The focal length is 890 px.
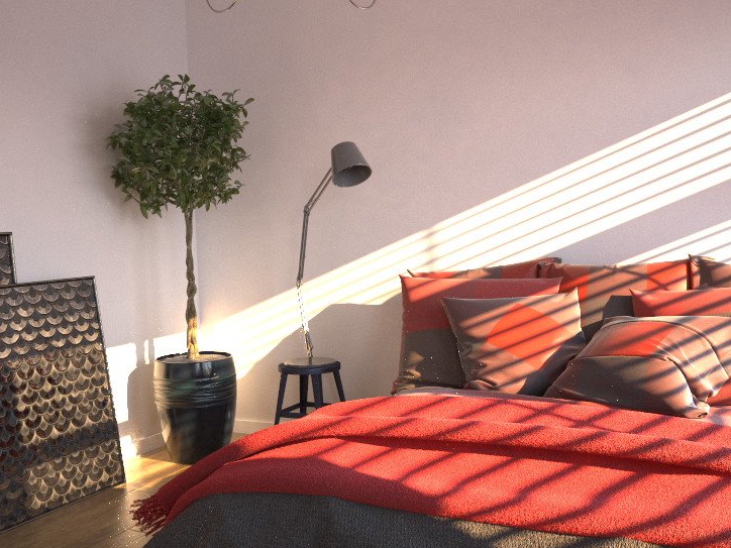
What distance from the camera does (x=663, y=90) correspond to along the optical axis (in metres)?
4.16

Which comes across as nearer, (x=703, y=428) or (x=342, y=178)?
(x=703, y=428)

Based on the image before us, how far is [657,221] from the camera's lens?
421 cm

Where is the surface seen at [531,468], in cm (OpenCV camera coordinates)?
(46, 54, 247)

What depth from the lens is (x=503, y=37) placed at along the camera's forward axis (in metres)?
4.47

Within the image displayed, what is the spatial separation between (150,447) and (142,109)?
188 centimetres

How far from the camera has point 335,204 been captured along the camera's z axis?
16.2 feet

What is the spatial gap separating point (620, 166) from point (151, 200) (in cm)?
234

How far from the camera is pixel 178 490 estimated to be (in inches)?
117

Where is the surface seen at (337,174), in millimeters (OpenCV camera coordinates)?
(-133, -478, 4280)

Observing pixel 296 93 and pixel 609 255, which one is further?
pixel 296 93

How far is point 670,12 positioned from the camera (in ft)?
13.5

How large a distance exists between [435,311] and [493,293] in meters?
0.27

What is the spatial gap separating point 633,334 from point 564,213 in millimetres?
1134

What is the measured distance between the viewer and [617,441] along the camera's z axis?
2.38 metres

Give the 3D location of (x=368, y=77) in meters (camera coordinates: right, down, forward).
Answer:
(0.01, -1.05, 4.80)

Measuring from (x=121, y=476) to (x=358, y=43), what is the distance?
255cm

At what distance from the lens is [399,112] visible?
4.74 metres

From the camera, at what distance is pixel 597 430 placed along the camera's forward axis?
267 centimetres

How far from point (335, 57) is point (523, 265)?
1576 millimetres

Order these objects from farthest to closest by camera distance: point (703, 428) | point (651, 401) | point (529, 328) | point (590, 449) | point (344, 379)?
point (344, 379) > point (529, 328) > point (651, 401) > point (703, 428) > point (590, 449)

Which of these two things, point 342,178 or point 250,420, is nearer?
point 342,178

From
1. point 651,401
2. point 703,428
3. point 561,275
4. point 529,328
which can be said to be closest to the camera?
point 703,428
